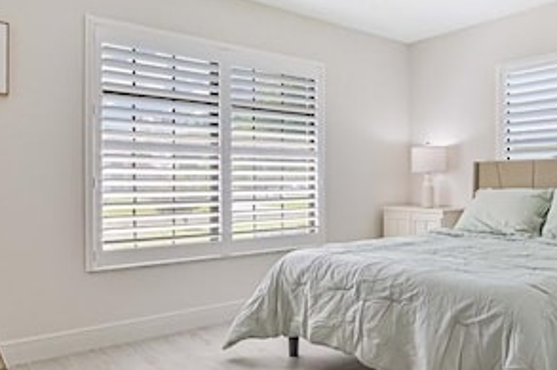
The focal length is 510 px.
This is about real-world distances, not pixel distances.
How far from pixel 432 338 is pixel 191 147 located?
2453 millimetres

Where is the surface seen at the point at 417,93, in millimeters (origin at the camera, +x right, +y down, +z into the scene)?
(1511, -977, 5359)

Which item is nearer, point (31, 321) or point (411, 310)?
point (411, 310)

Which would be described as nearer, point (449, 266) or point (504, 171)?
point (449, 266)

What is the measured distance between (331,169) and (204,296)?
1680 mm

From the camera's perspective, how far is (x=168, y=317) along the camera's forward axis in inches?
153

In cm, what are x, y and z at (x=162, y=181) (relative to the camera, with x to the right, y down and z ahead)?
(-83, -3, 387)

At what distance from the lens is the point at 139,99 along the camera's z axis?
3.78 metres

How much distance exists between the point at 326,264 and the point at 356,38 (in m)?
2.96

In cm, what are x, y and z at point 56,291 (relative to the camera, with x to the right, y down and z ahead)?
(-141, 69, 347)

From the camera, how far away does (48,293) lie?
3.44 metres

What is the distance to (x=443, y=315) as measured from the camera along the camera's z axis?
2.13 metres

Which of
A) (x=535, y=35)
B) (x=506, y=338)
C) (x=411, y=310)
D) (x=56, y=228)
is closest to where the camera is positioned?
(x=506, y=338)

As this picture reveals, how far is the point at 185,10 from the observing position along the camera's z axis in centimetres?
400

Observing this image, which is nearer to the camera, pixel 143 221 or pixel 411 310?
pixel 411 310

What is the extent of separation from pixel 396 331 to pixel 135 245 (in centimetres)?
210

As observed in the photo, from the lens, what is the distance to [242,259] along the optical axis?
4296 mm

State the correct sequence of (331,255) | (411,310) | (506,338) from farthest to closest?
1. (331,255)
2. (411,310)
3. (506,338)

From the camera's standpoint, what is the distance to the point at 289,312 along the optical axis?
3031mm

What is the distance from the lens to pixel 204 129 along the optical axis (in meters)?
4.06

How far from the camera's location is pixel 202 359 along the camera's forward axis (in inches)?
130

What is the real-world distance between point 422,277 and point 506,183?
2.41m
